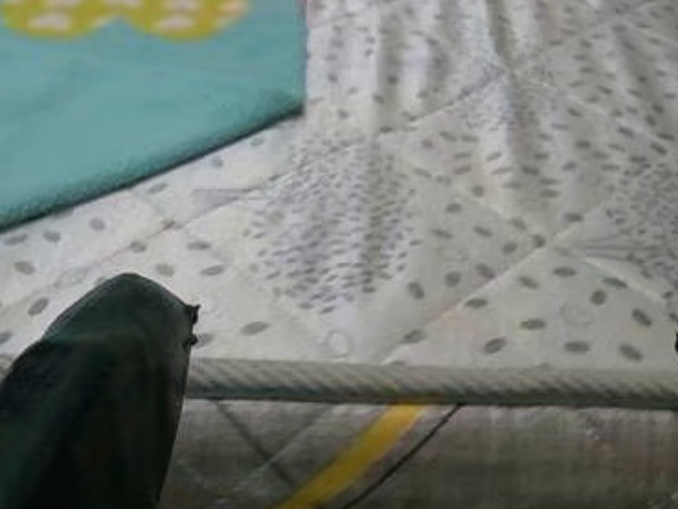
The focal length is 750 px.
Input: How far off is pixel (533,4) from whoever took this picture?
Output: Roughly 17.5 inches.
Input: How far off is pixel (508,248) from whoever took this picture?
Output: Roughly 11.1 inches.
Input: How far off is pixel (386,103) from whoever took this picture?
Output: Roughly 14.0 inches.
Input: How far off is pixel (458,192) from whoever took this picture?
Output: Roughly 12.1 inches.
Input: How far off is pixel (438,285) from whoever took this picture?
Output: Roughly 10.5 inches.
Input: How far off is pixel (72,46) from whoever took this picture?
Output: Roughly 14.5 inches.
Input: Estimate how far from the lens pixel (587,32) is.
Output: Roughly 16.6 inches.
